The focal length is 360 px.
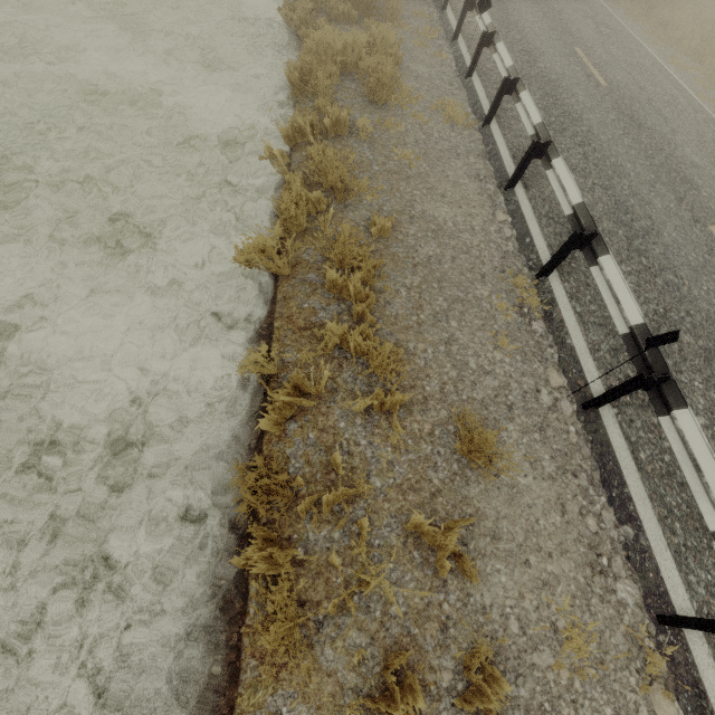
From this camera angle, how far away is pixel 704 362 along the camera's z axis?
4.66 meters

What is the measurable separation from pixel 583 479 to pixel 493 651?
1.91m

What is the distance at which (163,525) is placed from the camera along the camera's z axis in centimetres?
329

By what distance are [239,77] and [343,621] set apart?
9.32 meters

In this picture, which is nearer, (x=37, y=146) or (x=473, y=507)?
(x=473, y=507)

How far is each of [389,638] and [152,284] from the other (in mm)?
4629

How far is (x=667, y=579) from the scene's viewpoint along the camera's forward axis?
10.7 feet

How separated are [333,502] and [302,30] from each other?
9904mm

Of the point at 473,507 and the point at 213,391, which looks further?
the point at 213,391

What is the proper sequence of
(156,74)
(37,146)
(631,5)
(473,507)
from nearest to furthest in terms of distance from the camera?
1. (473,507)
2. (37,146)
3. (156,74)
4. (631,5)

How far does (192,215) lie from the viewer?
5.29 meters

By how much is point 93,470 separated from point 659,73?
654 inches

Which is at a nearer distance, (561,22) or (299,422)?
(299,422)

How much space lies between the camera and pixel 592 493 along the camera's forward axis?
3.71 metres

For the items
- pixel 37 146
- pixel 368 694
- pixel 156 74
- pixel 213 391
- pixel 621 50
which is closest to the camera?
pixel 368 694

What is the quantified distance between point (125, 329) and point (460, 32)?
11041 mm

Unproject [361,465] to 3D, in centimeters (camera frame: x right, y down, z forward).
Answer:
(4, 102, 338)

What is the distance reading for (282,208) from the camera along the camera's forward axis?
4613mm

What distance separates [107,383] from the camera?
12.7 feet

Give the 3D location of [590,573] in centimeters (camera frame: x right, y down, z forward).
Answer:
(216, 200, 331)

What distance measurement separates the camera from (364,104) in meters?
6.89

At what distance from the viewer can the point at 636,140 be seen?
7.70 meters

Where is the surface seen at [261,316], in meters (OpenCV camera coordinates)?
(-1.17, -0.50, 4.38)
